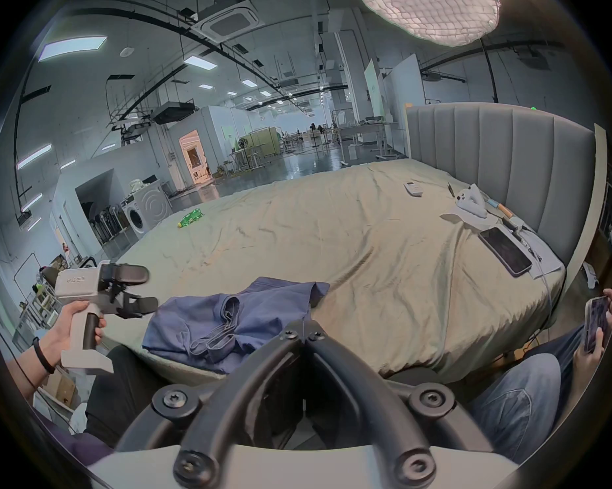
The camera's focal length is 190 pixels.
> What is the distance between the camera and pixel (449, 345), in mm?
192
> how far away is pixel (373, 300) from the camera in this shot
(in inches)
11.9
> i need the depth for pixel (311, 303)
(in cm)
32.1
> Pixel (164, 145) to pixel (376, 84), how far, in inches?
301.3
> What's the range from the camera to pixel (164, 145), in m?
5.376
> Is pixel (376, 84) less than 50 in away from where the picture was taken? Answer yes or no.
No
